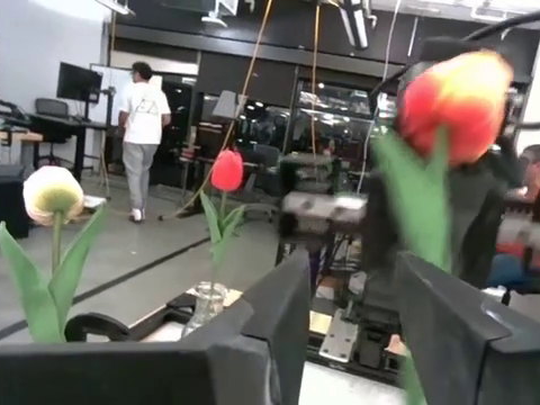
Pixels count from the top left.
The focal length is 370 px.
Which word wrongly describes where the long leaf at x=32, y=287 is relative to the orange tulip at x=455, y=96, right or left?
right

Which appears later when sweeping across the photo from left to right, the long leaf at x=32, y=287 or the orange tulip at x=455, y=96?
the orange tulip

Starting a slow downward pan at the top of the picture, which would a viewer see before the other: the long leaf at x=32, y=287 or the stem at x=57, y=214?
the stem

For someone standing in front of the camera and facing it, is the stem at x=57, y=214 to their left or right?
right

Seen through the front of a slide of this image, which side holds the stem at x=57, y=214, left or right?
left

